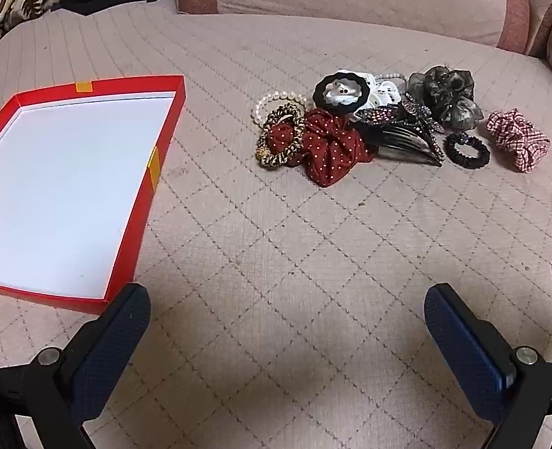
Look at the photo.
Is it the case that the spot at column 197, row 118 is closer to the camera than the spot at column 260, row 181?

no

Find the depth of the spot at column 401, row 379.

182 mm

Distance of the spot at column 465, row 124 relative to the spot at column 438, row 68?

85 mm

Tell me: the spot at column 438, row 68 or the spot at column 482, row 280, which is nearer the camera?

the spot at column 482, row 280

